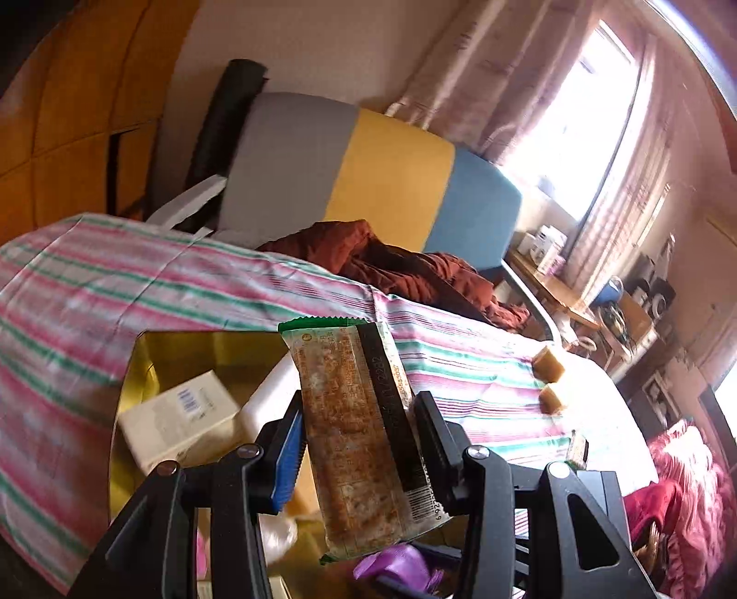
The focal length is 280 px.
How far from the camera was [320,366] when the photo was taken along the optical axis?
0.119 m

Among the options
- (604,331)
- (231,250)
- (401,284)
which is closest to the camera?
(231,250)

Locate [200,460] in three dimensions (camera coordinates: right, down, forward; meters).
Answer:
(-0.135, 0.116, 0.187)

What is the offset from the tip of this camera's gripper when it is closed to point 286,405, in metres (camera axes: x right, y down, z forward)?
(-0.066, 0.039, 0.105)

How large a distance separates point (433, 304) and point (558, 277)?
1347mm

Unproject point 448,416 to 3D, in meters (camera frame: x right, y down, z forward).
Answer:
(0.112, 0.123, 0.342)

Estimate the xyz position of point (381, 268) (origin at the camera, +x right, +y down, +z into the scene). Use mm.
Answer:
(43, -121, 647)

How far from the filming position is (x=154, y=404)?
0.173m

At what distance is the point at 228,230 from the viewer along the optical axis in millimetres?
903

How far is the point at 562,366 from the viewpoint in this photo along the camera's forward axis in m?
0.491

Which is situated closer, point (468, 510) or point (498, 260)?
point (468, 510)

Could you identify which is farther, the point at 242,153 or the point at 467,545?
the point at 242,153

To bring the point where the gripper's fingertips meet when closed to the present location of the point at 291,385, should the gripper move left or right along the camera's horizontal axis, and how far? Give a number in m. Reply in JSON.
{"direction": "left", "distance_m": 0.063}

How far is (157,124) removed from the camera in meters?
0.769

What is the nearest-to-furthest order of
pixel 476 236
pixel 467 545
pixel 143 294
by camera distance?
pixel 467 545, pixel 143 294, pixel 476 236

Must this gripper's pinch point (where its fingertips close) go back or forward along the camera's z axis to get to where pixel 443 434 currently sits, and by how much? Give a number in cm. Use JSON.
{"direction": "back", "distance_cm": 4.3}

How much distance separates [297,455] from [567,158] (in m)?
1.864

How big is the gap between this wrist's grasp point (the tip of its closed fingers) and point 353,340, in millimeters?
26

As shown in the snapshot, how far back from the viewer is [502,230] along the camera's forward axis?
1.039 m

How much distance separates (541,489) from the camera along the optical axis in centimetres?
6.1

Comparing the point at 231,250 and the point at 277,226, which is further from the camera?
the point at 277,226

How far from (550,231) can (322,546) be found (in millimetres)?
1582

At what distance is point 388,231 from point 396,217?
60mm

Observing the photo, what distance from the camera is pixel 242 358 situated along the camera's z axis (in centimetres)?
28.4

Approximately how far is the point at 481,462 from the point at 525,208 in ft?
5.333

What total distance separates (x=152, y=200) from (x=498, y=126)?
1.598 metres

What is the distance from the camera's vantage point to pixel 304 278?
46.4 centimetres
